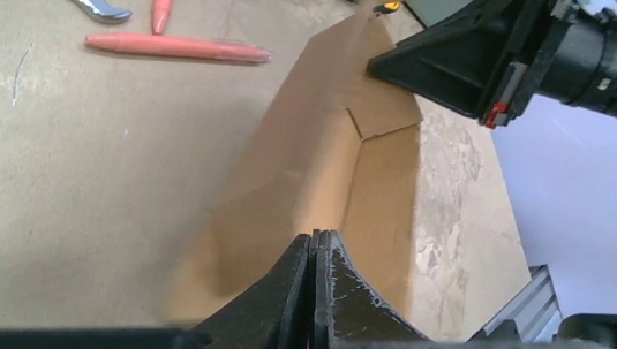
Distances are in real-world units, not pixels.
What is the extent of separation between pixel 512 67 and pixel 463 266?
32.8 cm

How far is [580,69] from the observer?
0.277 metres

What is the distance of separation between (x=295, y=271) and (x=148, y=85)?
229mm

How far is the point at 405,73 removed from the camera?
32.8cm

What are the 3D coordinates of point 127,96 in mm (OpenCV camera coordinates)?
(-104, -46, 294)

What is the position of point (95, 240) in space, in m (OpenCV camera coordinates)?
(-0.108, 0.033, 0.261)

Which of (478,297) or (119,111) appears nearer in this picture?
(119,111)

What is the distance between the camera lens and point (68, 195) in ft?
0.844

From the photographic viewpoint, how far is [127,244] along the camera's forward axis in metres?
0.273

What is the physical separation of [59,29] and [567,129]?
0.678 m

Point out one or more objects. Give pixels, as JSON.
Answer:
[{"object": "end wall", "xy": [309, 141]}]

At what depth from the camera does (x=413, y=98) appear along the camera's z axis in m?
0.352

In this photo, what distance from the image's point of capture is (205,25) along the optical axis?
35.3 centimetres

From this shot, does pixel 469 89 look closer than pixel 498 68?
No

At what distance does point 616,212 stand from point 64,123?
708 mm

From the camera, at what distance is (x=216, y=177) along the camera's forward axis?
1.076ft

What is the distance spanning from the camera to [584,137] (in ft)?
2.277

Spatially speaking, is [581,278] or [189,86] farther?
[581,278]
